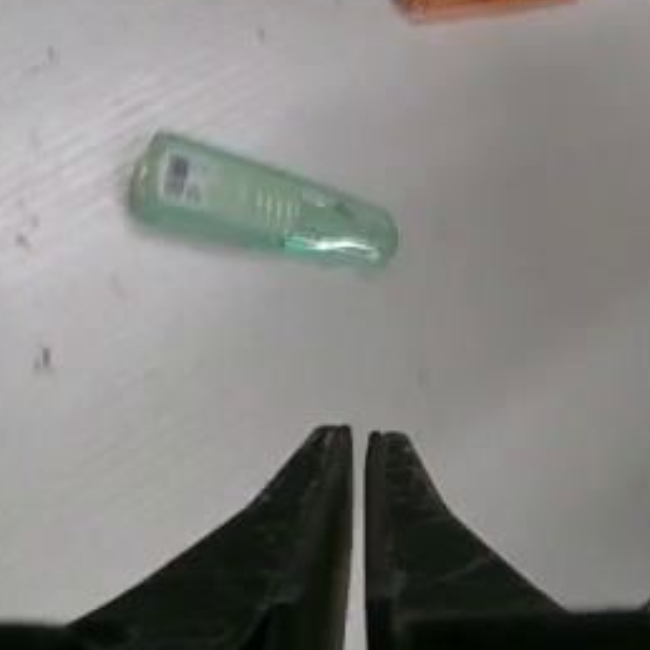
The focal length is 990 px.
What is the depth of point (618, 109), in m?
0.39
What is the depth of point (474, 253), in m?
0.35
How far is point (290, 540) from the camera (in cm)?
9.8
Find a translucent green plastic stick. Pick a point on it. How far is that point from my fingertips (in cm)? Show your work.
Where the fingertips would meet: at (353, 449), depth ≈ 14.9 cm
Translucent green plastic stick: at (197, 190), depth ≈ 29.1 cm
Forward = object depth - fingertip depth = 29.1 - 14.9 = 14.2 cm
Right of the fingertips ≈ -5.1 cm
Down from the fingertips ≈ -6.1 cm
Total distance = √(forward² + right² + down²) = √(14.2² + (-5.1)² + (-6.1)²) = 16.3 cm
